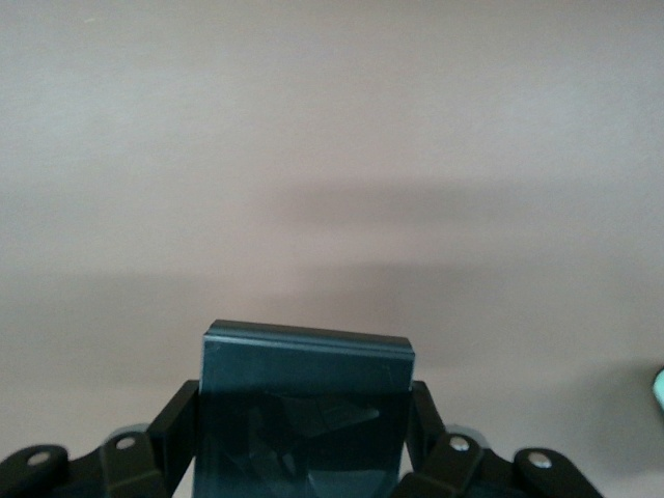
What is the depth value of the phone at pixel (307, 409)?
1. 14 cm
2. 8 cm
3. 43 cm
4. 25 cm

1. 14 cm

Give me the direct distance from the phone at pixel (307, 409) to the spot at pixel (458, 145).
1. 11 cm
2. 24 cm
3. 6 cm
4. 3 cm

2. 24 cm

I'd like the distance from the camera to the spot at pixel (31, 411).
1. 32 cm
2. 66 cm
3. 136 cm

1. 32 cm

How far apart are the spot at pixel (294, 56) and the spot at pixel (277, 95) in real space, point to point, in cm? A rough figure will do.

3 cm.

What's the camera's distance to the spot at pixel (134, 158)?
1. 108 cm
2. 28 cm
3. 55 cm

2. 28 cm

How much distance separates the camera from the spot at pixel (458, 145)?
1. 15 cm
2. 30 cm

2. 30 cm

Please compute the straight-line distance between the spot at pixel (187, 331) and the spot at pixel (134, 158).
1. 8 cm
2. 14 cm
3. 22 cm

2. 14 cm

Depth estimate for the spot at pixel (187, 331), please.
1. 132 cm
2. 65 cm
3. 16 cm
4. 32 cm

4. 32 cm

